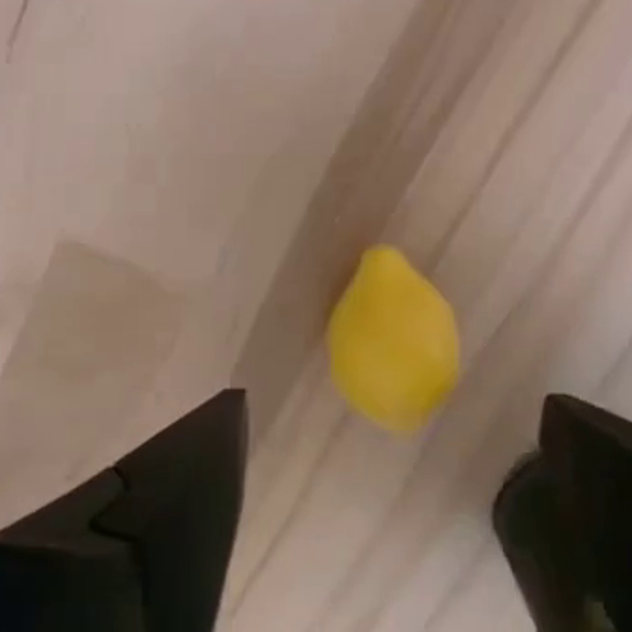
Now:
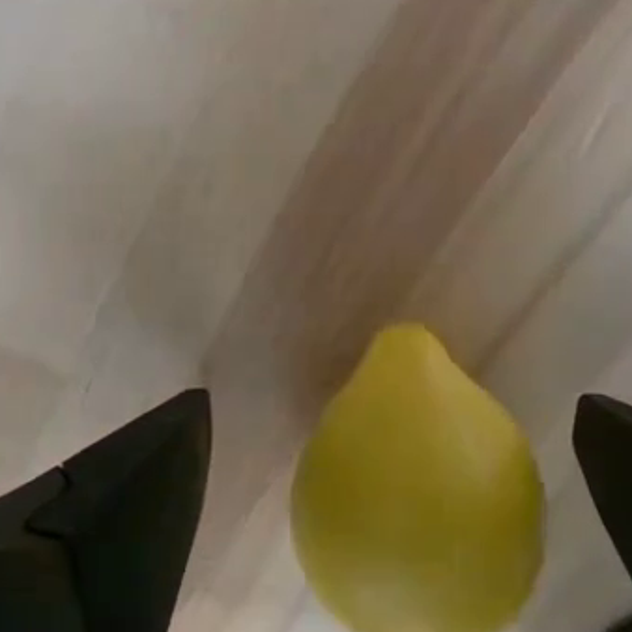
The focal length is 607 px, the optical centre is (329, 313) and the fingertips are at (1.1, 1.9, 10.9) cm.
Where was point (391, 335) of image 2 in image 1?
[374, 255]
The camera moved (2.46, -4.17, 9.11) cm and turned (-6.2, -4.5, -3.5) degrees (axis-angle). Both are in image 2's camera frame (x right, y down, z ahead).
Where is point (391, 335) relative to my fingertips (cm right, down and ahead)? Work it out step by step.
Match in image 1: (374, 255)
Lens distortion: small
Corrected for the turn = (374, 255) rotated by (6.2, 4.5, 3.5) degrees = (429, 191)
Disparity in y = 191 − 335 = -144 px
Pixels from centre = 191 − 313 = -122 px
Depth = (focal length × move down − pixels from centre × move ahead) / disparity = (607 × (-4.17) − (-122) × 9.11) / (-144) = (-2531.19 − (-1111.42)) / (-144) = -1419.77 / (-144) = 9.9 cm
Right of the camera = (x − centre x) × depth / focal length = (391 − 329) × 9.9 / 607 = 1.0 cm
Down from the camera = (y − centre y) × depth / focal length = (335 − 313) × 9.9 / 607 = 0.4 cm
Offset = (right, down, depth) − fingertips = (1.0, 0.4, 9.9) − (1.1, 1.9, 10.9) = (-0.1, -1.5, -1.0) cm
Between the fingers? maybe
